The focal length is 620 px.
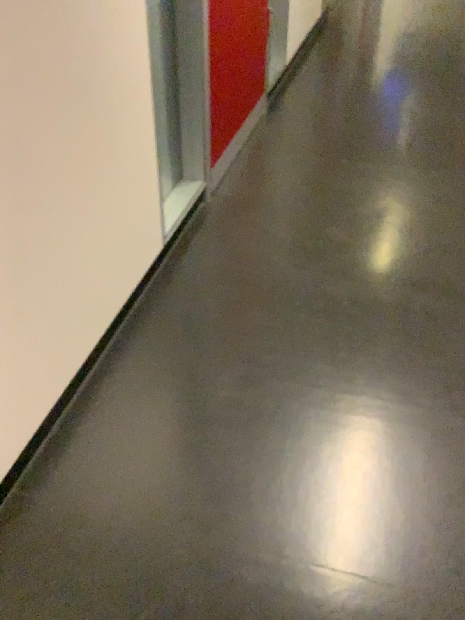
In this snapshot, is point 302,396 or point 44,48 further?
point 302,396

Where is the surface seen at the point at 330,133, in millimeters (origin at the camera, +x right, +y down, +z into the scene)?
(477, -854, 3014)

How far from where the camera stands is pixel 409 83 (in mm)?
3636

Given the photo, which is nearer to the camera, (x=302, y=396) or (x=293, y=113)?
(x=302, y=396)

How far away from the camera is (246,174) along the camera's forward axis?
8.73ft

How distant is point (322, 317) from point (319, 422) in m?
0.42

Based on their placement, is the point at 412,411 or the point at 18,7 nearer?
the point at 18,7

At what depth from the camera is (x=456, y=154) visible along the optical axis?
2828 mm

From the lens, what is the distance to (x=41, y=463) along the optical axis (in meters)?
1.43

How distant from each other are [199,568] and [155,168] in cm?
117

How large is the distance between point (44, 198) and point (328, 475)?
0.86 m

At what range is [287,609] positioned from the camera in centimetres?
117

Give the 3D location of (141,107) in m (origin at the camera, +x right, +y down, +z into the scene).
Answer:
(-0.24, -0.54, 1.67)

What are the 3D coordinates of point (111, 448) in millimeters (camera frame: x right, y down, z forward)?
(-283, 326, 1473)

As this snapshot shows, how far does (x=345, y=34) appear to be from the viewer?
4.39 meters

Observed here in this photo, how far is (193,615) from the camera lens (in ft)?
3.81

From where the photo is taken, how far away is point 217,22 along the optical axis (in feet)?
7.38

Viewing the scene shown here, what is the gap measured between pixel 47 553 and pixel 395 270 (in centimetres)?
136

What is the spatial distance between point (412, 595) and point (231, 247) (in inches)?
51.1

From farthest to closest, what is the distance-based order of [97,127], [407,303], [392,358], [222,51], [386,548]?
[222,51], [407,303], [392,358], [97,127], [386,548]

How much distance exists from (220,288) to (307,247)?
15.4 inches

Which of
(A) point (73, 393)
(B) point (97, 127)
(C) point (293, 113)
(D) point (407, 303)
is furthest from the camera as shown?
(C) point (293, 113)

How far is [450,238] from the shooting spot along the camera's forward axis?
7.33 feet
